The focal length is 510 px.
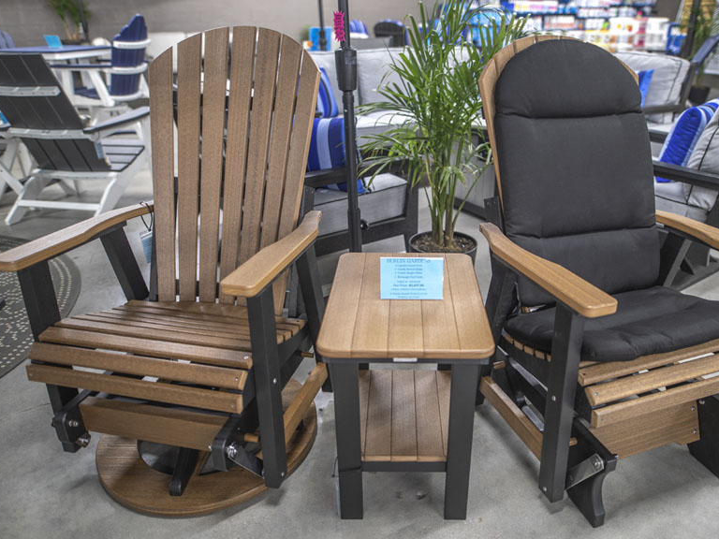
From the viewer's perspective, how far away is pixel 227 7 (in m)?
7.98

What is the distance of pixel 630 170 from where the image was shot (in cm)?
154

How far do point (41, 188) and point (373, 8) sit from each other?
22.3 ft

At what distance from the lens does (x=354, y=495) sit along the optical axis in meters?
1.32

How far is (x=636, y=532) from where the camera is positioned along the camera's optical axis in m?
1.25

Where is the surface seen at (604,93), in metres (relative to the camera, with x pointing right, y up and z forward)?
(0.76, 0.54, 1.53)

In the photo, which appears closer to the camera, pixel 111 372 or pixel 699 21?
pixel 111 372

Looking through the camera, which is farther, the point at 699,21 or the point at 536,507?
the point at 699,21

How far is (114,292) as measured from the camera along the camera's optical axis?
2.64 m

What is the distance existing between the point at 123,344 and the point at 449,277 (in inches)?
33.4

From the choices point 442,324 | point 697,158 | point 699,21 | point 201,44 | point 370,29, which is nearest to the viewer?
point 442,324

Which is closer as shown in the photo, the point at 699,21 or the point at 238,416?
the point at 238,416

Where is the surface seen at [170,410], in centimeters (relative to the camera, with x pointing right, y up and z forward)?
(-47, -35, 134)

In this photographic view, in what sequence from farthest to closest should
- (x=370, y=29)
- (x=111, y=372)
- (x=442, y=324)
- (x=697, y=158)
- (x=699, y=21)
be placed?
(x=370, y=29) → (x=699, y=21) → (x=697, y=158) → (x=111, y=372) → (x=442, y=324)

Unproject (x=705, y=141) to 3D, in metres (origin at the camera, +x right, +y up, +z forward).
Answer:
(1.50, 0.55, 2.11)

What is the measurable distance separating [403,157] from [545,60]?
33.2 inches

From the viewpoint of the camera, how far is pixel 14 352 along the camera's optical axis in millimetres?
2190

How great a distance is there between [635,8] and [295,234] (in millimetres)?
9429

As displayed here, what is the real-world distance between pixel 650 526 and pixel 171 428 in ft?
4.06

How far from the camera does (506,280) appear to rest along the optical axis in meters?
1.40

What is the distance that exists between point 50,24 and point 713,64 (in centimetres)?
996

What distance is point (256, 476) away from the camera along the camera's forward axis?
57.9 inches

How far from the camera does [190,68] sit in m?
1.70
